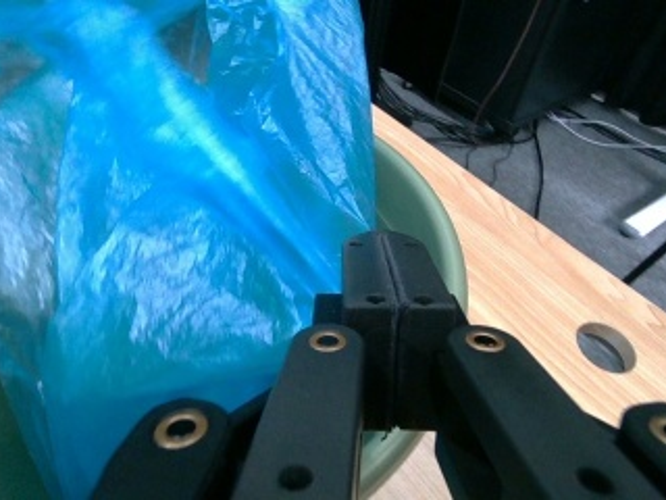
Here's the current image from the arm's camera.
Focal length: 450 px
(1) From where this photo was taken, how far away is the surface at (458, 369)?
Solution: Estimated at 67 millimeters.
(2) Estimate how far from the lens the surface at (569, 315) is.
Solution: The depth is 406 millimeters.
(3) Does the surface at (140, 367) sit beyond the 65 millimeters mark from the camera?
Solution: yes
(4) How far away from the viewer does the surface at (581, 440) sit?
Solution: It's 51 millimeters away.
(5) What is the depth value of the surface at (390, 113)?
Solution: The surface at (390, 113) sits about 1705 millimeters away.
